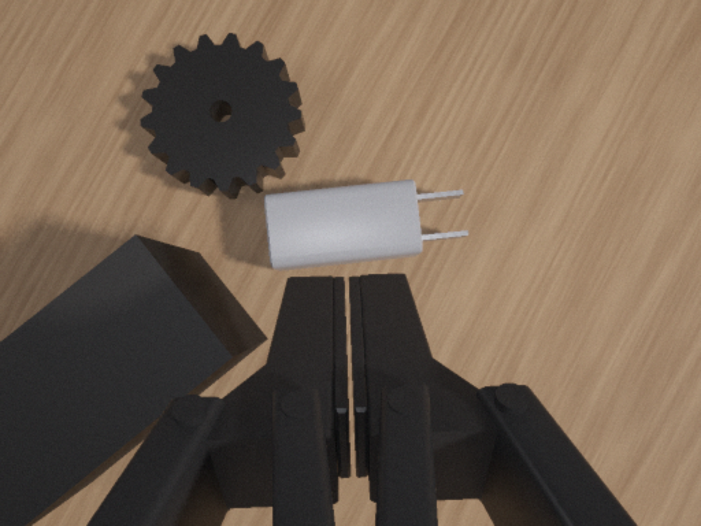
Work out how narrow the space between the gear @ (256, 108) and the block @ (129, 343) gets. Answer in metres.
0.019 m
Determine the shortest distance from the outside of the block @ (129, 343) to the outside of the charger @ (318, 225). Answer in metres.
0.017 m
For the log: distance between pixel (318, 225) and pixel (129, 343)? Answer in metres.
0.061 m
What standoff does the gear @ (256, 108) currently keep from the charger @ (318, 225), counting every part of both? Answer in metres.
0.006 m
